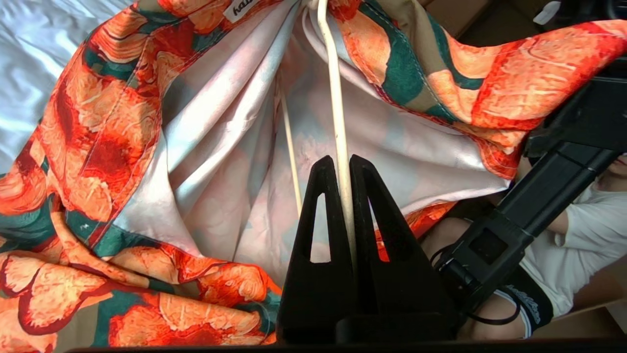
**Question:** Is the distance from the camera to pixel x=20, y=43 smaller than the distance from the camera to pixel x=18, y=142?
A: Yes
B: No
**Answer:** B

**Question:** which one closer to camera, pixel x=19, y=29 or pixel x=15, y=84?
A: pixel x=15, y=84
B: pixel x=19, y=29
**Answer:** A

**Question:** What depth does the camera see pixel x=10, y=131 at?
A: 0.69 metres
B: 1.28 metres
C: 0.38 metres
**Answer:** C

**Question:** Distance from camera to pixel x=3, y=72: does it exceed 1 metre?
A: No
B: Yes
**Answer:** A

